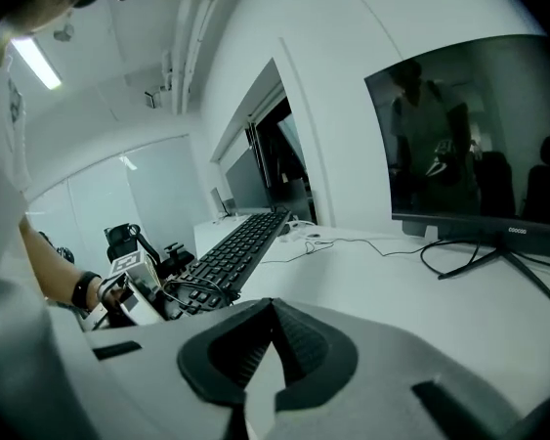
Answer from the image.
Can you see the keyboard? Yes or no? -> yes
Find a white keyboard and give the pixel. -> not in view
